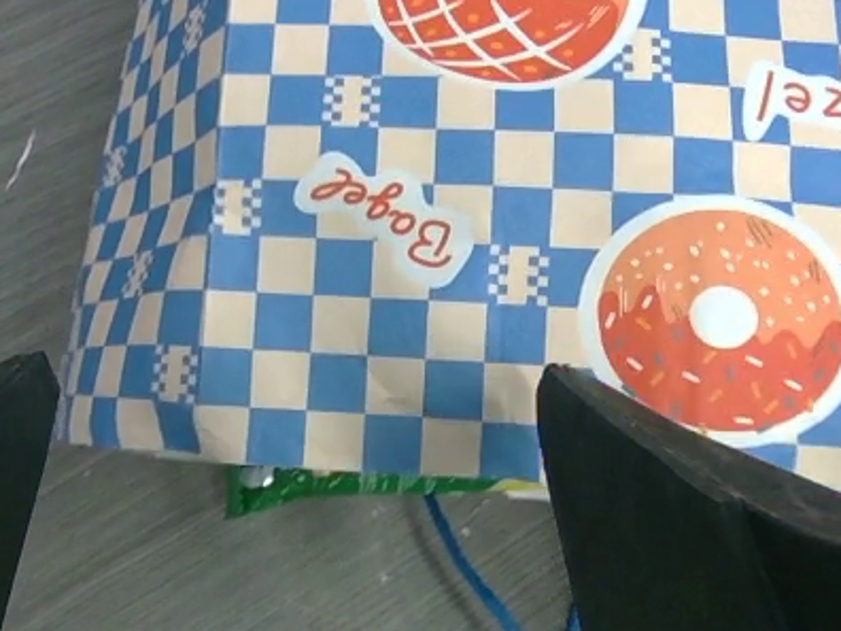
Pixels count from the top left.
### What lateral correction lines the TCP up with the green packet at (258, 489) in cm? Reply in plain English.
Just about 1.3cm left.

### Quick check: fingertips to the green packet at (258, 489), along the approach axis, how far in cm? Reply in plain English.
Still 3.7cm.

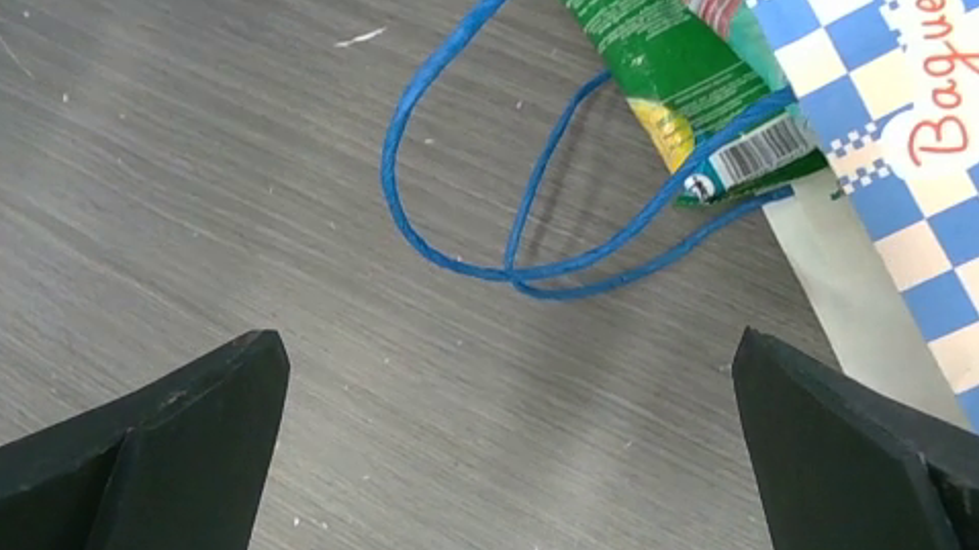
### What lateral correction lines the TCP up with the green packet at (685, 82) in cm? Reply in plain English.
Just about 6.4cm right.

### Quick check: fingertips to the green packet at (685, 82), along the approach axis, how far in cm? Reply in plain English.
Still 15.6cm.

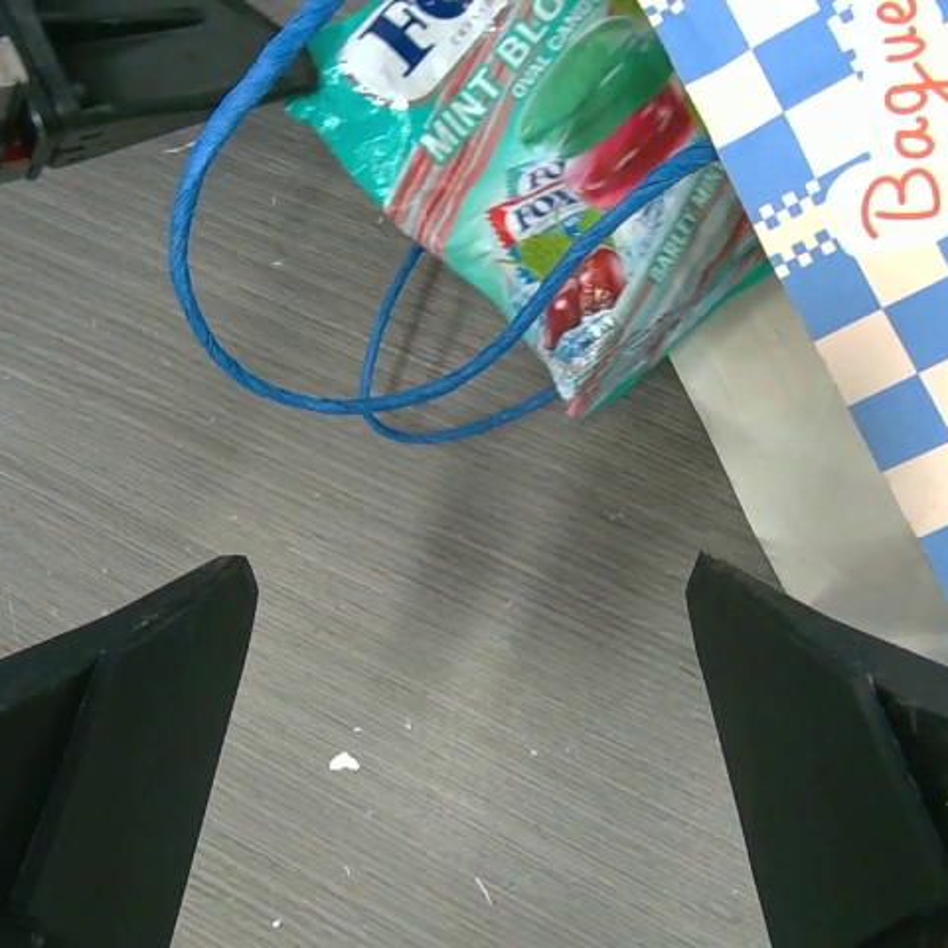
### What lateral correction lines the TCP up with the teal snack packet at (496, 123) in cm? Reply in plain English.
Just about 0.7cm right.

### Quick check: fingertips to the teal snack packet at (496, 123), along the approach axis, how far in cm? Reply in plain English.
Still 15.0cm.

